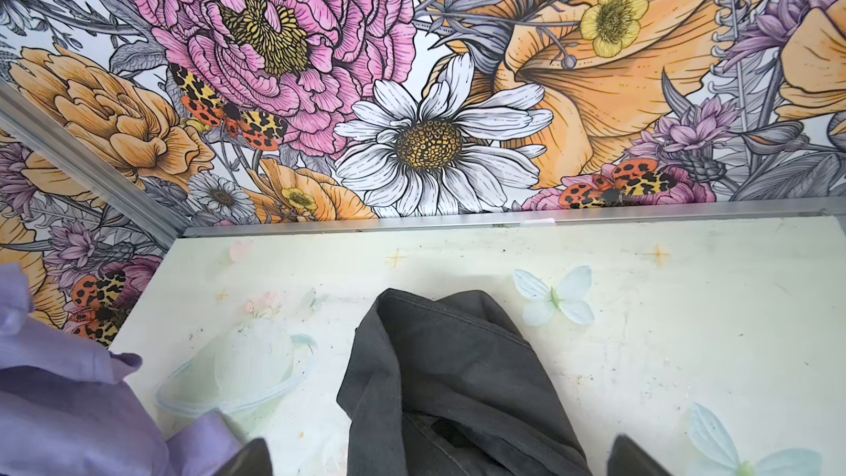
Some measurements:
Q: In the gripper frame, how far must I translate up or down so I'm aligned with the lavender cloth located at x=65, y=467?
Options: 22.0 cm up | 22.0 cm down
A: 22.0 cm down
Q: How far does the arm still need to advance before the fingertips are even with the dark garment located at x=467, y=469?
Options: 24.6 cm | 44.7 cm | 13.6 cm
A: 13.6 cm
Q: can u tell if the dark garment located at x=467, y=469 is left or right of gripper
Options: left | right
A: right
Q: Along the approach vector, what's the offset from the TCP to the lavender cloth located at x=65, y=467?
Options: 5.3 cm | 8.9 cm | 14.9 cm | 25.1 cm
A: 14.9 cm
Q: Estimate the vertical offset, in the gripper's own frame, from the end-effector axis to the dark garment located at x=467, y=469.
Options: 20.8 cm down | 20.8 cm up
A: 20.8 cm down
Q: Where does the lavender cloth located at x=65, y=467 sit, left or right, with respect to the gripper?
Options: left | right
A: left
